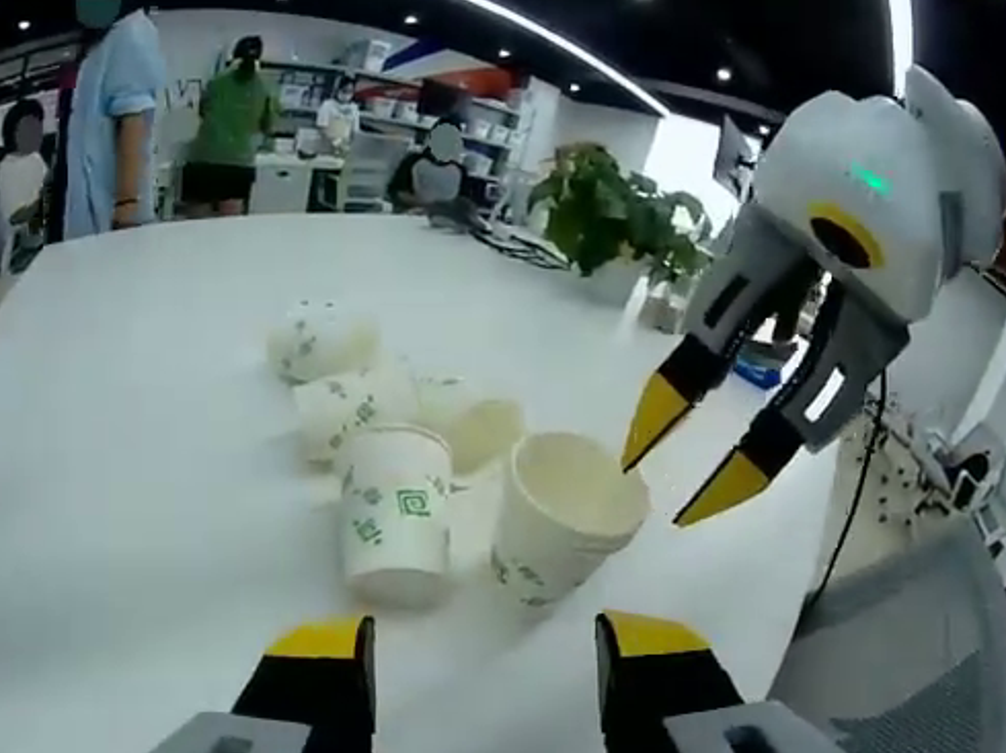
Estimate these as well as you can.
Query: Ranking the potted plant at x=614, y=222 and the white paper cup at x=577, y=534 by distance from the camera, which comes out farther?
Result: potted plant
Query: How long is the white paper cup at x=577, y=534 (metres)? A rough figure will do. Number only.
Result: 0.09
